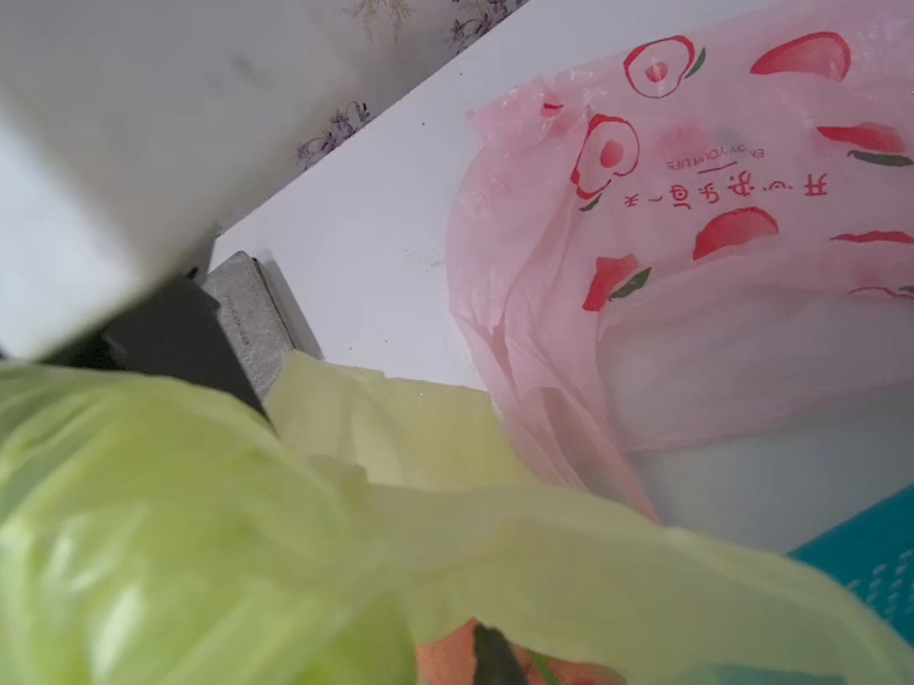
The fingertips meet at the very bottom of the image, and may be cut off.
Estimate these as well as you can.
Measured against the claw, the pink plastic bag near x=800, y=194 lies right.
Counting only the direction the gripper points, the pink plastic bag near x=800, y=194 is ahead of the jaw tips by 32 centimeters.
